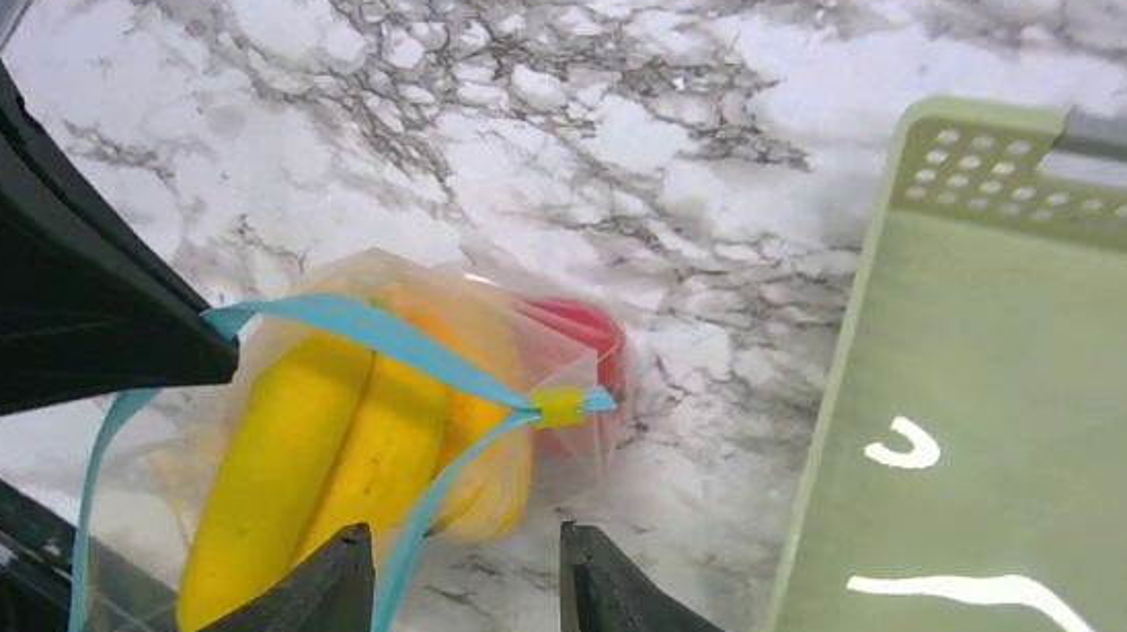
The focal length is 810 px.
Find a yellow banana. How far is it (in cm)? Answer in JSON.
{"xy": [300, 411], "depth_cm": 27.1}
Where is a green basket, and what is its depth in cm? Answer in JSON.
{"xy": [972, 526], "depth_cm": 39.2}
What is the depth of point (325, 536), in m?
0.284
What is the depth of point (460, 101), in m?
0.492
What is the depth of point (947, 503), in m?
0.396
